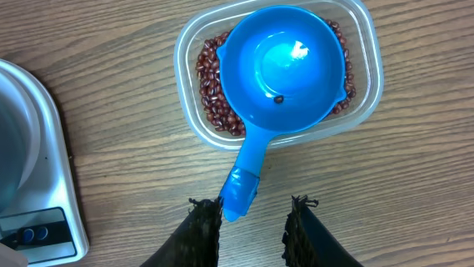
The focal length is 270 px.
Q1. Taking the blue scoop @ (280, 53) as the reference point, is the white scale @ (41, 216) to the right or to the left in the picture?
A1. left

Q2. Does a forward move of 5 cm leave the gripper's fingertips short of the white scale @ (41, 216)? Write 1 for yes and 0 for no.
A2. 1

Q3. To land on the blue scoop @ (280, 53), should the white scale @ (41, 216) move up or down on screen?
A3. up

